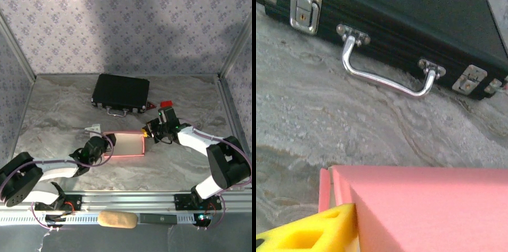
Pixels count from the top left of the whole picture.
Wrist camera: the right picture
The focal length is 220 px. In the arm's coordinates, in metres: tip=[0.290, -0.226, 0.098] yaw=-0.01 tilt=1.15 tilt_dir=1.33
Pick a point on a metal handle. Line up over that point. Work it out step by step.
Metal handle: pixel (384, 78)
Spot straight below the gripper: (356, 248)
Offset right in the picture ~ 0.002 m
Offset up in the picture ~ 0.166 m
Picture right, in the arm's axes = (cos(yaw), sin(yaw)) = (cos(-0.01), sin(-0.01)) = (1.000, -0.010)
Picture up, in the arm's axes = (-sin(yaw), cos(yaw)) = (0.010, 1.000)
Move = offset right * picture right + offset up * picture up = 0.002 * (1.000, -0.010) + 0.166 * (0.010, 1.000) = (0.004, 0.166) m
Goal = tip + move = (0.290, -0.226) + (0.004, 0.166) = (0.294, -0.060) m
Distance to move = sqrt(0.004**2 + 0.166**2) = 0.166 m
Lined up before the move (within 0.02 m)? 0.166 >= 0.02, so no
